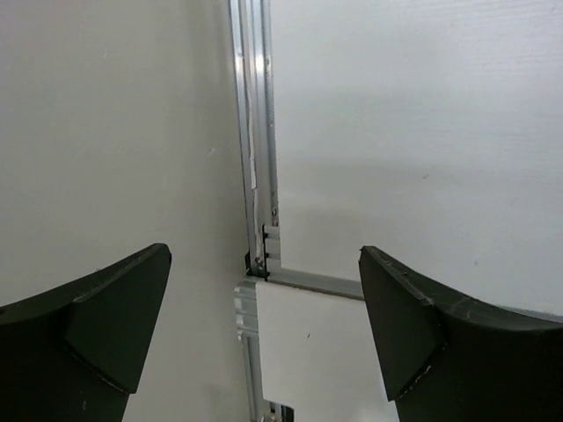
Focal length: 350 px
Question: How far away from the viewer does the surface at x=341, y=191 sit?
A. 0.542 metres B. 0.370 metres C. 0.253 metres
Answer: B

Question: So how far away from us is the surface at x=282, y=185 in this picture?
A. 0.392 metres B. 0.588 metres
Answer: A

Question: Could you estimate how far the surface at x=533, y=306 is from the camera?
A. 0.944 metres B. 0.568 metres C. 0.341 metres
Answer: C

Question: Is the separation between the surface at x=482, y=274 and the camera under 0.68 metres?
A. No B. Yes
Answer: B

